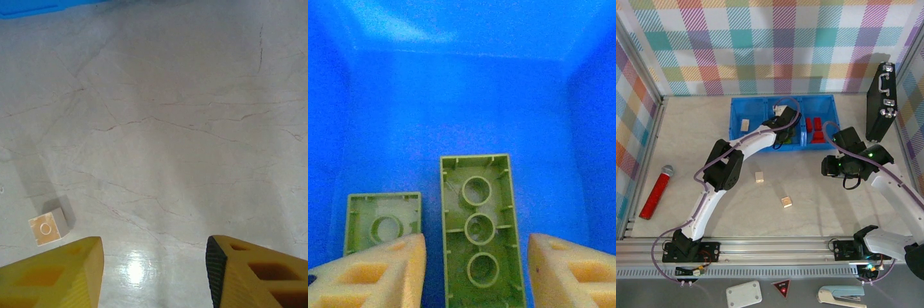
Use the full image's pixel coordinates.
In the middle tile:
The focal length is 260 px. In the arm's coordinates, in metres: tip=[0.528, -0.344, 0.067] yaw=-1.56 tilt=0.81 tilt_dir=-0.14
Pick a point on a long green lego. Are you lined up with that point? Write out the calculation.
Long green lego: pixel (477, 222)
Spot straight below the gripper: (468, 247)
Gap right in the image ≈ 0.004 m
Gap up in the image ≈ 0.011 m
Image right, in the arm's axes = (cos(yaw), sin(yaw)) = (cos(-1.56), sin(-1.56)) = (0.011, -1.000)
Image up, in the arm's axes = (-sin(yaw), cos(yaw)) = (1.000, 0.011)
Move = gap right × image right + gap up × image up = 0.004 × (0.011, -1.000) + 0.011 × (1.000, 0.011) = (0.011, -0.004) m
Target = tip + move = (0.528, -0.344) + (0.011, -0.004) = (0.539, -0.348) m
Distance to move = √(0.011² + (-0.004)²) = 0.012 m
Lined up (within 0.02 m)? 0.012 < 0.02, so yes
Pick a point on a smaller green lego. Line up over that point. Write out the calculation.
Smaller green lego: pixel (382, 222)
Spot straight below the gripper: (468, 247)
Gap right in the image ≈ -0.039 m
Gap up in the image ≈ 0.011 m
Image right, in the arm's axes = (cos(yaw), sin(yaw)) = (cos(-1.56), sin(-1.56)) = (0.011, -1.000)
Image up, in the arm's axes = (-sin(yaw), cos(yaw)) = (1.000, 0.011)
Move = gap right × image right + gap up × image up = -0.039 × (0.011, -1.000) + 0.011 × (1.000, 0.011) = (0.011, 0.039) m
Target = tip + move = (0.528, -0.344) + (0.011, 0.039) = (0.539, -0.305) m
Distance to move = √(0.011² + 0.039²) = 0.041 m
Lined up before moving (within 0.02 m)? 0.041 ≥ 0.02, so no
